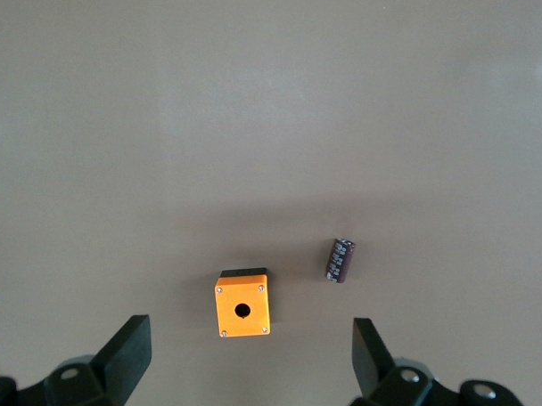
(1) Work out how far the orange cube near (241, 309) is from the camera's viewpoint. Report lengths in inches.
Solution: 19.4 inches
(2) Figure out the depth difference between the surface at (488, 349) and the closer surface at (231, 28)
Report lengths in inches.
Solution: 3.3 inches
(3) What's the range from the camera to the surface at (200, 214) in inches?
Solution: 20.7 inches
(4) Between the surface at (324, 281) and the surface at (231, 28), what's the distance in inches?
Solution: 15.7 inches
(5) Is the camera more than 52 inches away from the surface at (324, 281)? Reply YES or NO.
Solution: NO
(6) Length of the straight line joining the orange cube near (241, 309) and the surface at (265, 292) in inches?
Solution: 1.8 inches
